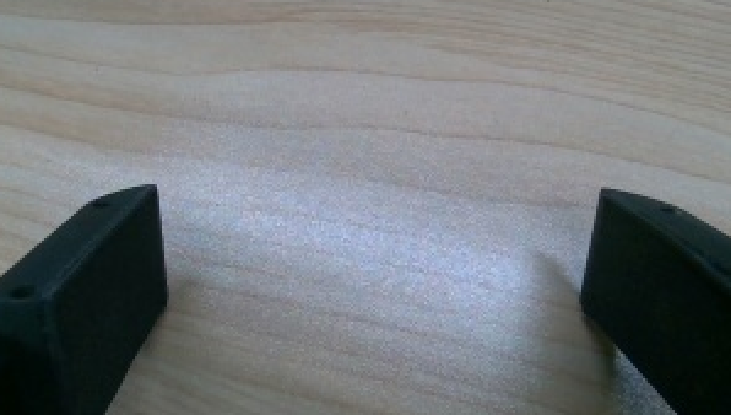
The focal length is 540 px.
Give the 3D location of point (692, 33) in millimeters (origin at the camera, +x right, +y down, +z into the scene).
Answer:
(55, -29, 92)

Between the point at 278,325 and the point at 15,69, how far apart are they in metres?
0.059

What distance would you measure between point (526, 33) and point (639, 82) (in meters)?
0.019

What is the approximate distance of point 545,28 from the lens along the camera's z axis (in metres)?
0.090

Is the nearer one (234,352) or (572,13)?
(234,352)

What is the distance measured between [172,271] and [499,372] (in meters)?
0.042

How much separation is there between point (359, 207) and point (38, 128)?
0.049m

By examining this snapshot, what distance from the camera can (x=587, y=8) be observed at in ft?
0.305

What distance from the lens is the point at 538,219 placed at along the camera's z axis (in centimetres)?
7.4

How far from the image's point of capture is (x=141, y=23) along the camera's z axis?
8.5cm

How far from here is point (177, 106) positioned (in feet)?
0.257

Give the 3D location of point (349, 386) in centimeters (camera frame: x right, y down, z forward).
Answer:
(-0.2, 2.1, 6.3)

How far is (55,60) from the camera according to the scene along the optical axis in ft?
0.265

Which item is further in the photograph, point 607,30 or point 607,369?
point 607,30

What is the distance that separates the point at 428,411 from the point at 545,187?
0.114ft

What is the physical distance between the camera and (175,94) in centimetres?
7.9

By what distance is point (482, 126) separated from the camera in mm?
80

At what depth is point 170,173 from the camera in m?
0.074

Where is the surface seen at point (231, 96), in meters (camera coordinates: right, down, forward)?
(-0.021, -0.017, 0.080)

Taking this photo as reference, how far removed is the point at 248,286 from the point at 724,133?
2.89 inches
